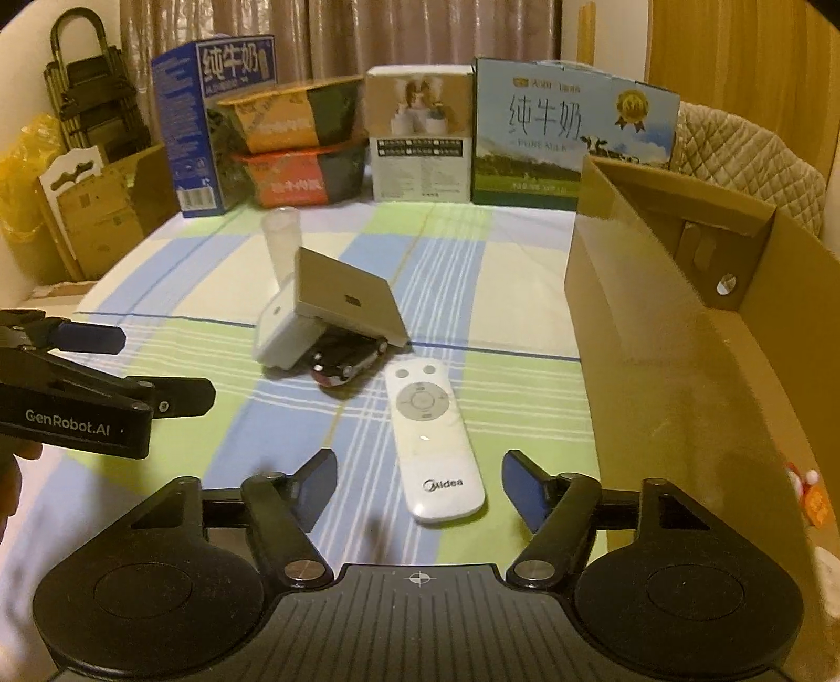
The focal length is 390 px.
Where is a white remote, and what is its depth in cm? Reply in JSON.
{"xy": [439, 470], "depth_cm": 20.2}
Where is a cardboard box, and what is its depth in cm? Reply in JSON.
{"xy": [541, 114], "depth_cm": 39.4}
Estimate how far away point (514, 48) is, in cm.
103.0
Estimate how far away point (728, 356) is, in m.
0.089
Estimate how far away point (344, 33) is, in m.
1.018
